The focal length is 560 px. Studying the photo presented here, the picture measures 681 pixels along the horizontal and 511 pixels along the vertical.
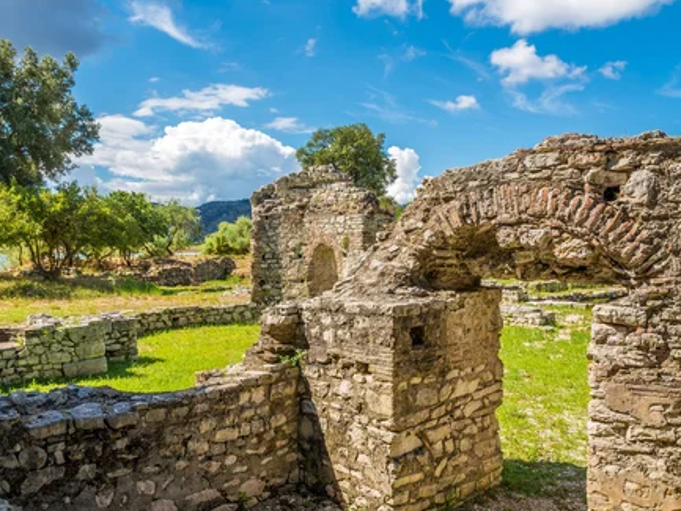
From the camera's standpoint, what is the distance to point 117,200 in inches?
1473

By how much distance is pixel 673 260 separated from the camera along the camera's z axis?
5.23 m

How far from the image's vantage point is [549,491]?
285 inches

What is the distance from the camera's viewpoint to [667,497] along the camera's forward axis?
526cm

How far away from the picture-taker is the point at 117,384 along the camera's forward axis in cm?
1141

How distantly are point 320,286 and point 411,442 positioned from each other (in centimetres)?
1474

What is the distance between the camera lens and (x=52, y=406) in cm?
583

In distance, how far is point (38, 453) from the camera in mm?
5254

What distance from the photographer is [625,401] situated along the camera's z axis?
5.43 meters

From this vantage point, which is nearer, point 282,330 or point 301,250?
point 282,330

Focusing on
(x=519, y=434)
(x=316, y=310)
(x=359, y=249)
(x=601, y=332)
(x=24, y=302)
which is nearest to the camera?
(x=601, y=332)

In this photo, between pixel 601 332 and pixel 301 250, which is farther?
pixel 301 250

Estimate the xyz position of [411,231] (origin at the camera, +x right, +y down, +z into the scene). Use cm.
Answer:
(87, -29, 689)

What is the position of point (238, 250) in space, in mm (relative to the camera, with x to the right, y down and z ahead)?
(-9139, -399, 50010)

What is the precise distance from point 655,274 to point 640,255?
0.22 m

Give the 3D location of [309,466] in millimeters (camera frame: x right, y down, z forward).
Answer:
(-398, 2664, 7008)

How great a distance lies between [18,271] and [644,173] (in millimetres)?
31451

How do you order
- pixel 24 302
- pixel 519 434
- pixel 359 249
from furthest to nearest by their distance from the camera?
pixel 24 302 → pixel 359 249 → pixel 519 434

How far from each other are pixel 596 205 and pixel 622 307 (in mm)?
1020

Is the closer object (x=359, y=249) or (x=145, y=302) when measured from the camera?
(x=359, y=249)

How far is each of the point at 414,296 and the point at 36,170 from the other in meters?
31.9

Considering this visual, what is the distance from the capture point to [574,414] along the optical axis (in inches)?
401

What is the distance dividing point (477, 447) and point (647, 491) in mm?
2120
